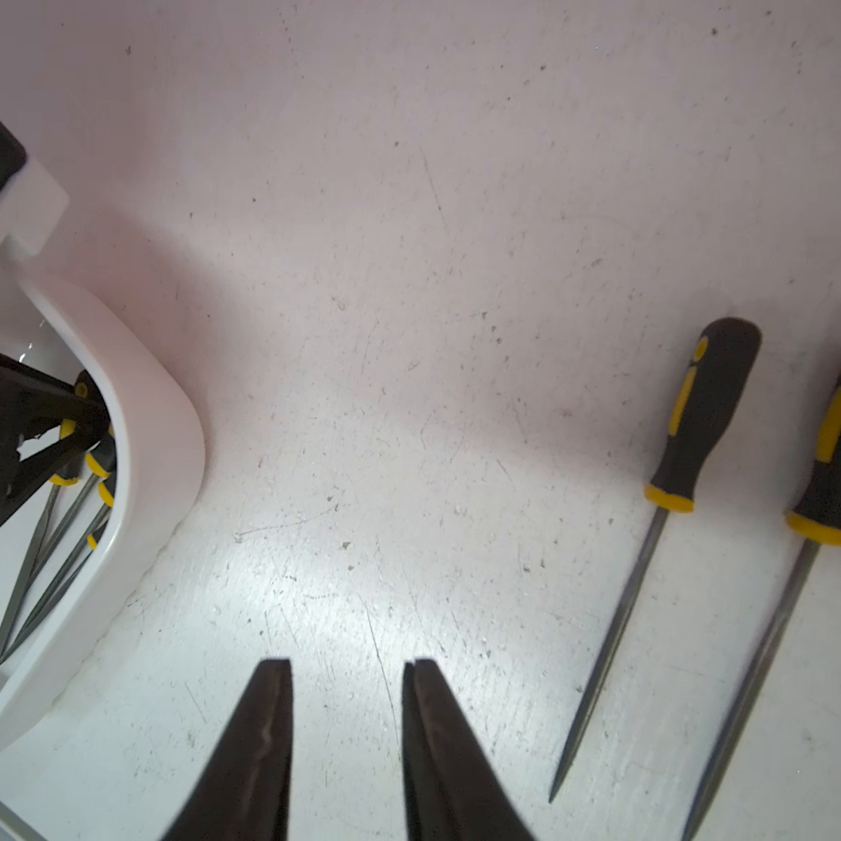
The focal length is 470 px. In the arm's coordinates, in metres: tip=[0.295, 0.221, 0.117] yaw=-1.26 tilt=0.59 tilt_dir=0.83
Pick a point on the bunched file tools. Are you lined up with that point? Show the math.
Bunched file tools: pixel (16, 589)
Spot straight below the gripper: (439, 559)
Offset right in the image ≈ -0.248 m
Offset up in the image ≈ -0.037 m
Image right, in the arm's axes = (cos(yaw), sin(yaw)) = (cos(-1.26), sin(-1.26)) = (0.306, -0.952)
Image up, in the arm's axes = (-sin(yaw), cos(yaw)) = (0.952, 0.306)
Move = offset right × image right + offset up × image up = -0.248 × (0.306, -0.952) + (-0.037) × (0.952, 0.306) = (-0.111, 0.225) m
Target = tip + move = (0.295, 0.221) + (-0.111, 0.225) = (0.184, 0.446) m
Distance to move = √((-0.111)² + 0.225²) = 0.251 m
Lined up (within 0.02 m)? 0.251 ≥ 0.02, so no
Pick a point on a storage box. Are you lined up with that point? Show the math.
Storage box: pixel (172, 407)
Spot straight below the gripper: (439, 559)
Offset right in the image ≈ -0.113 m
Offset up in the image ≈ 0.059 m
Image right, in the arm's axes = (cos(yaw), sin(yaw)) = (cos(-1.26), sin(-1.26)) = (0.306, -0.952)
Image up, in the arm's axes = (-sin(yaw), cos(yaw)) = (0.952, 0.306)
Move = offset right × image right + offset up × image up = -0.113 × (0.306, -0.952) + 0.059 × (0.952, 0.306) = (0.022, 0.126) m
Target = tip + move = (0.295, 0.221) + (0.022, 0.126) = (0.317, 0.347) m
Distance to move = √(0.022² + 0.126²) = 0.128 m
Lined up (within 0.02 m)? 0.128 ≥ 0.02, so no
